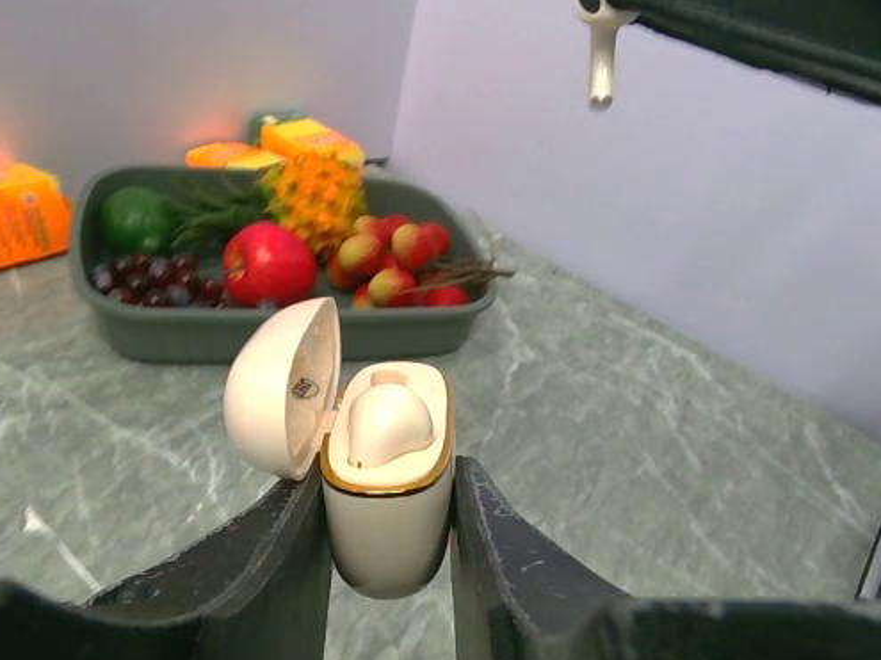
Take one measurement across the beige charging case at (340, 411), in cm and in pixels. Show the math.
True size ~ 5.2 cm
Opposite edges: (267, 320), (445, 541)
Size in the image = sqrt((445 - 267)**2 + (541 - 320)**2) = 284 px
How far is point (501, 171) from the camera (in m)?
0.868
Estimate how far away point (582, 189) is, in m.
0.805
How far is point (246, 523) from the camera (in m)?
0.102
